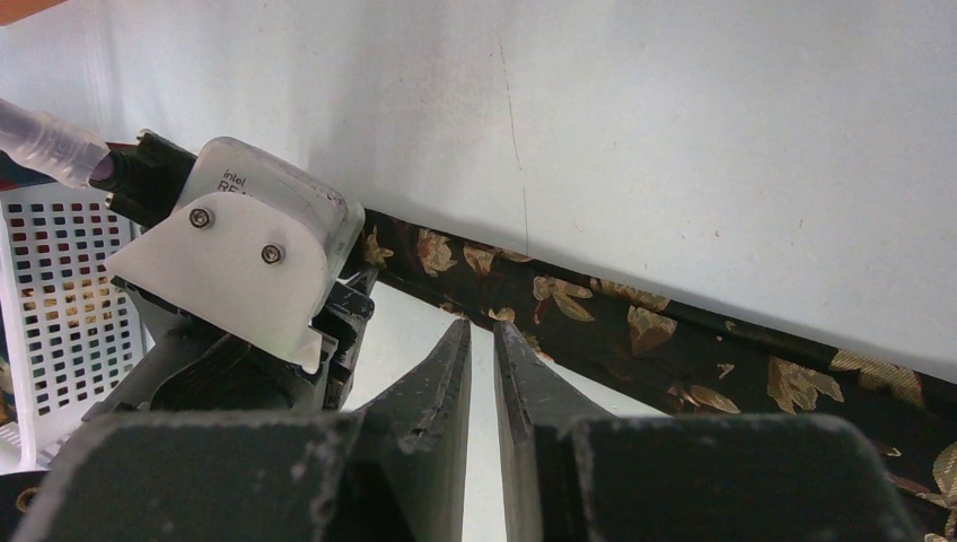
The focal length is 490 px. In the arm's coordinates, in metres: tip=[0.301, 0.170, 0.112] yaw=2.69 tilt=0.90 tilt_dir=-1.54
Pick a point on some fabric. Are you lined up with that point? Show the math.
Fabric: at (686, 358)
Going straight down, the gripper lands at: (583, 288)
Gap right in the picture ≈ 0.046 m
Gap up in the picture ≈ -0.028 m
Picture right, in the arm's axes = (cos(yaw), sin(yaw)) = (cos(2.69), sin(2.69)) = (-0.900, 0.436)
Picture up, in the arm's axes = (-sin(yaw), cos(yaw)) = (-0.436, -0.900)
Move = gap right × picture right + gap up × picture up = 0.046 × (-0.900, 0.436) + (-0.028) × (-0.436, -0.900) = (-0.029, 0.045) m
New position = tip + move = (0.301, 0.170) + (-0.029, 0.045) = (0.272, 0.215) m
Length of the move = √((-0.029)² + 0.045²) = 0.054 m
Lined up (within 0.02 m)? 0.054 ≥ 0.02, so no
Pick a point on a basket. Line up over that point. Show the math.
Basket: at (71, 321)
Going straight down, the gripper lands at: (583, 288)
Gap right in the picture ≈ -0.401 m
Gap up in the picture ≈ -0.044 m
Picture right, in the arm's axes = (cos(yaw), sin(yaw)) = (cos(2.69), sin(2.69)) = (-0.900, 0.436)
Picture up, in the arm's axes = (-sin(yaw), cos(yaw)) = (-0.436, -0.900)
Move = gap right × picture right + gap up × picture up = -0.401 × (-0.900, 0.436) + (-0.044) × (-0.436, -0.900) = (0.380, -0.135) m
New position = tip + move = (0.301, 0.170) + (0.380, -0.135) = (0.681, 0.035) m
Length of the move = √(0.380² + (-0.135)²) = 0.403 m
Lined up before moving (within 0.02 m)? 0.403 ≥ 0.02, so no
